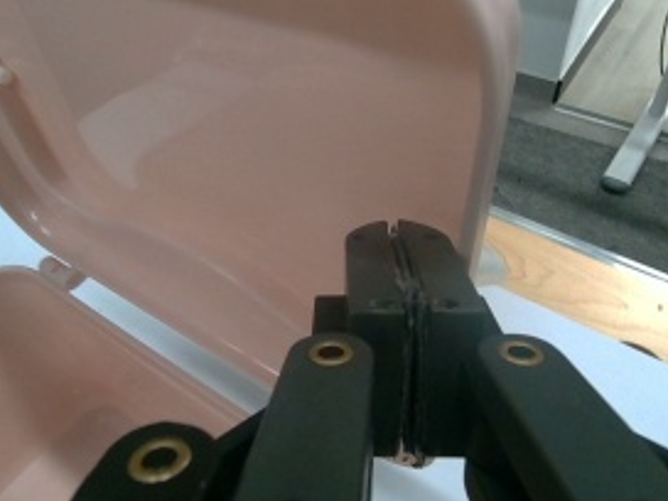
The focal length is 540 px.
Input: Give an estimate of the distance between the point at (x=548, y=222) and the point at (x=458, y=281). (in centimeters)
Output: 127.3
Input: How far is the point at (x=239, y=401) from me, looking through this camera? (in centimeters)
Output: 33.4
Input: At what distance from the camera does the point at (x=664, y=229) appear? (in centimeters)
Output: 120.9
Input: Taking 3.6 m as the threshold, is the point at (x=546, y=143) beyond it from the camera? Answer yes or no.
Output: no
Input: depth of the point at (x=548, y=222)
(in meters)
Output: 1.259
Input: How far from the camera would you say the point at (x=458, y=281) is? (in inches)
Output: 3.4
